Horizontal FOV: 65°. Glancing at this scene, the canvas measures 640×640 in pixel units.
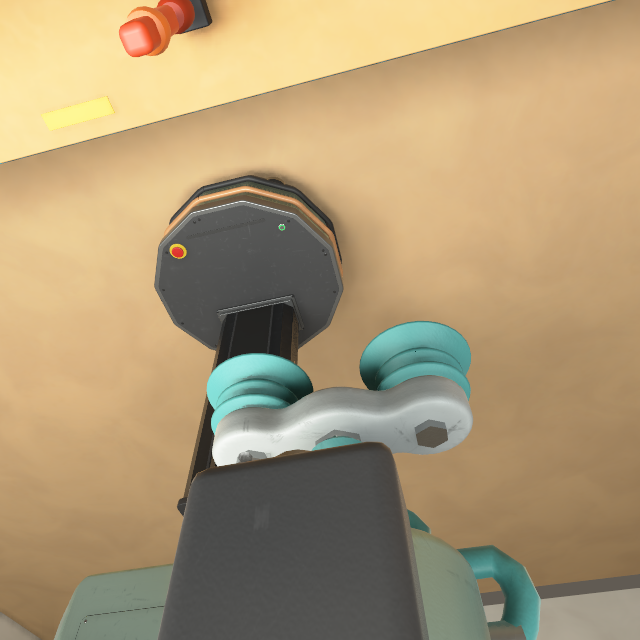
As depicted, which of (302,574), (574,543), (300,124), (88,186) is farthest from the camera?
(574,543)

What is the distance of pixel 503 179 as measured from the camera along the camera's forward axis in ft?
5.192

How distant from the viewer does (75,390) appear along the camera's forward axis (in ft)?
6.990

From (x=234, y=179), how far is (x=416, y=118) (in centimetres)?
55.7

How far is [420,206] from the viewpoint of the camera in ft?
5.364

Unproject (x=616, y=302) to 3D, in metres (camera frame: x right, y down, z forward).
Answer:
(1.105, -0.065, 1.884)

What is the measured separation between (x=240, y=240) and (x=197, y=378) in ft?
2.864

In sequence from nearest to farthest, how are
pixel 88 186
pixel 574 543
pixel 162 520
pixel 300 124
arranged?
pixel 300 124 < pixel 88 186 < pixel 162 520 < pixel 574 543

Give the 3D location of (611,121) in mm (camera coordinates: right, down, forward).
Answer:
(852, -580, 1478)

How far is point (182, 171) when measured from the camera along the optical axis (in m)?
1.553

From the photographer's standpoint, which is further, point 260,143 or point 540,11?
point 260,143

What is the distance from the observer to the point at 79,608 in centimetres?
71.1

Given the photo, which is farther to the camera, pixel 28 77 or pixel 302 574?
pixel 28 77

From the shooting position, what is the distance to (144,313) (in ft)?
6.188

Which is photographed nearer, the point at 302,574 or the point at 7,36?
the point at 302,574

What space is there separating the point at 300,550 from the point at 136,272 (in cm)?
183.8

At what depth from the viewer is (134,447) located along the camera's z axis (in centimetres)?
236.7

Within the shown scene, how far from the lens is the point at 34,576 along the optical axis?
312.3cm

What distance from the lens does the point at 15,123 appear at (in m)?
0.705

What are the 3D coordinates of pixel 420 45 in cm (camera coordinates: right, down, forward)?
(13.0, -35.4, 65.2)

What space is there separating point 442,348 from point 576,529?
3.294 metres

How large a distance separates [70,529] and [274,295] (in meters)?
2.160

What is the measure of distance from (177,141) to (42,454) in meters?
1.716
